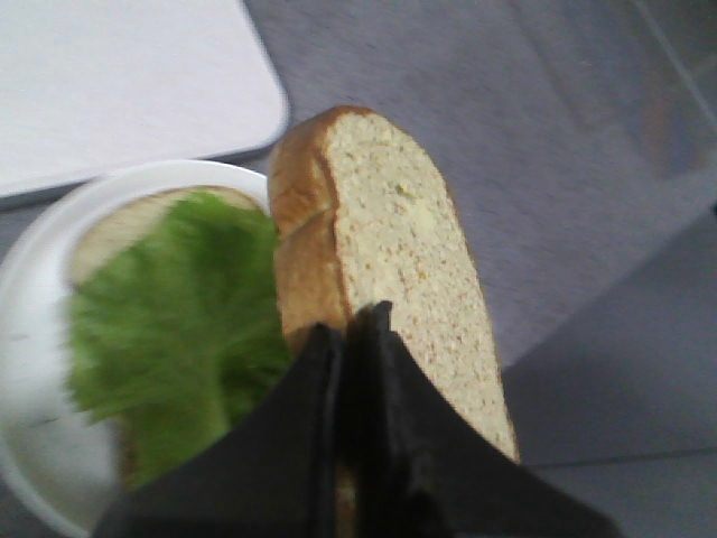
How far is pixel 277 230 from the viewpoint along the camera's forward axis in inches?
5.52

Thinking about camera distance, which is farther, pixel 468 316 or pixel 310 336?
pixel 468 316

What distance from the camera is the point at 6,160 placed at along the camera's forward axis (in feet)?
0.833

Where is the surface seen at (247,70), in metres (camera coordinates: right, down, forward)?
(-0.073, -0.113, 0.357)

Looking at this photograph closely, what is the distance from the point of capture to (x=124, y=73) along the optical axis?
307 millimetres

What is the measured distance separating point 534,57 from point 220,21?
0.371 m

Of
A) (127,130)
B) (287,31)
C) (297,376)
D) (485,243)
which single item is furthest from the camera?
(485,243)

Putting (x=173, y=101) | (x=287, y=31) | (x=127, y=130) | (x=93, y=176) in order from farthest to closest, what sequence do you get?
(x=287, y=31) → (x=173, y=101) → (x=127, y=130) → (x=93, y=176)

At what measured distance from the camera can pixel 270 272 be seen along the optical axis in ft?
0.872

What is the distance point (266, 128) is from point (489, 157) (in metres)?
0.218

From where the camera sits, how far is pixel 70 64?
0.956 feet

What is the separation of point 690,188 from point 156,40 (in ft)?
2.107

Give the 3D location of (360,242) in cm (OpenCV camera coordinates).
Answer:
(0.0, 0.0, 13.5)

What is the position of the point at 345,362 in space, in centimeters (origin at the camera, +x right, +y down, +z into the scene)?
(-0.3, 2.5, 11.7)

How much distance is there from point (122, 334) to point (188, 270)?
0.038 m

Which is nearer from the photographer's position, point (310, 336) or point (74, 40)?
point (310, 336)

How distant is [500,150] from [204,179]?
29.4 centimetres

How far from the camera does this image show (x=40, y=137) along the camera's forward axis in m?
0.267

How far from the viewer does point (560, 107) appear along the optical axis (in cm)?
58.5

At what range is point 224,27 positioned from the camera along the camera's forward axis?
361mm

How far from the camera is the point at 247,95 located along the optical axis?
349mm

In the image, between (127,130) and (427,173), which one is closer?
(427,173)

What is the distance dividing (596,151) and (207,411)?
51.1cm
